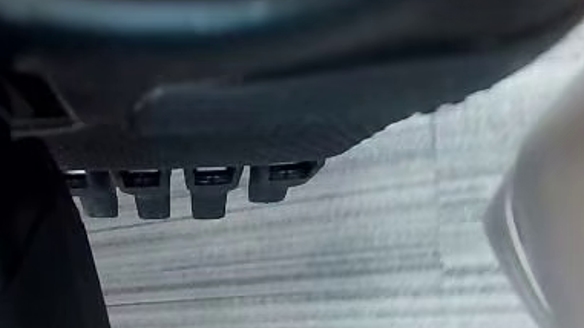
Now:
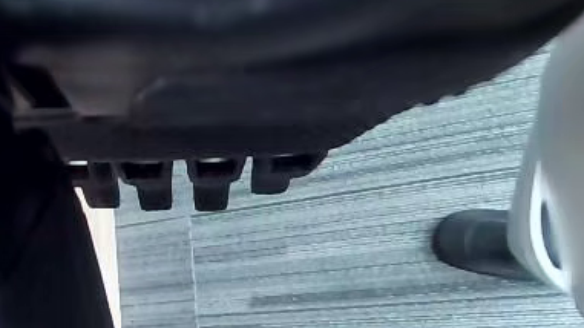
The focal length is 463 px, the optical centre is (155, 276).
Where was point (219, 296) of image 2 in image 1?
out of view
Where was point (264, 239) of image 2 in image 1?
out of view
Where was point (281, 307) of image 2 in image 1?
out of view
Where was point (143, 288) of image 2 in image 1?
out of view
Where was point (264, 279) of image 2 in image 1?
out of view
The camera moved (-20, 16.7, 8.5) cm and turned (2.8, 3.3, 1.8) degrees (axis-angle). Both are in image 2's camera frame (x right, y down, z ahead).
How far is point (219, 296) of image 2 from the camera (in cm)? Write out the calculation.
Match in image 1: out of view, so can't triangulate
Depth by eye ~ 63.4 cm
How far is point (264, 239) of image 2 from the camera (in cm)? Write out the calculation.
Match in image 1: out of view, so can't triangulate
Depth by eye ~ 61.5 cm
